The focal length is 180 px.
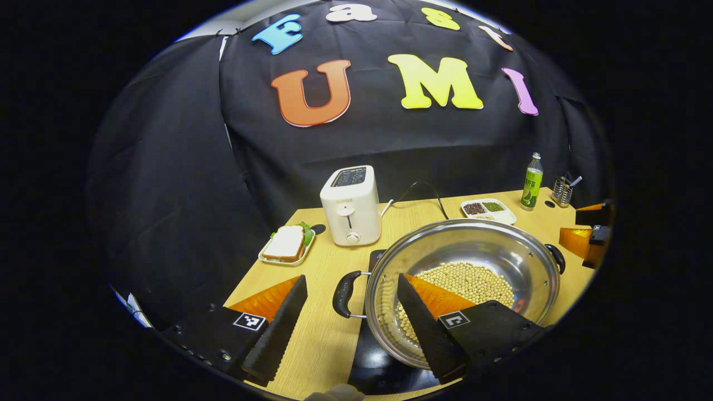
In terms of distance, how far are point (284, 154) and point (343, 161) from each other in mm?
236

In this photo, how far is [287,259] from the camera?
14.86 inches

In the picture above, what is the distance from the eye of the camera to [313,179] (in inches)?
26.18

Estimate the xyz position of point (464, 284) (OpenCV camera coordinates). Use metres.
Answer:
(0.168, 0.142, 0.213)

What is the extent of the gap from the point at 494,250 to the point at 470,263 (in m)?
0.051

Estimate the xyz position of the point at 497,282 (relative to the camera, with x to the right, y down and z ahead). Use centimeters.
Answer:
(22.9, 14.3, 19.3)

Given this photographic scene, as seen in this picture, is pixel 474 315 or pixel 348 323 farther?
pixel 348 323

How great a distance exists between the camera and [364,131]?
57.1cm

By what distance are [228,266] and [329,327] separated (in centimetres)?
59.0

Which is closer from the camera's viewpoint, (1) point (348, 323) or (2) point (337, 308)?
(2) point (337, 308)

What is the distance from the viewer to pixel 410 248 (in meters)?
0.247

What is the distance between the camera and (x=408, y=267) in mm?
249

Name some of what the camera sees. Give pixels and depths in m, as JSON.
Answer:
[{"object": "plate", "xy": [289, 264], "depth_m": 0.375}, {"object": "black induction cooktop", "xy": [374, 255], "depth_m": 0.330}, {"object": "white toaster", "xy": [350, 204], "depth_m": 0.368}, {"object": "steel pot", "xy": [491, 241], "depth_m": 0.235}]

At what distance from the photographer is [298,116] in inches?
21.88

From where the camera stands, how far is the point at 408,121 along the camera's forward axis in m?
0.540

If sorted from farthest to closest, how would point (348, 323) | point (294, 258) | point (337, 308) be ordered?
point (294, 258)
point (348, 323)
point (337, 308)

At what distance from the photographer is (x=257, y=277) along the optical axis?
0.351 metres

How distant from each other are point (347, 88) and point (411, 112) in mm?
246
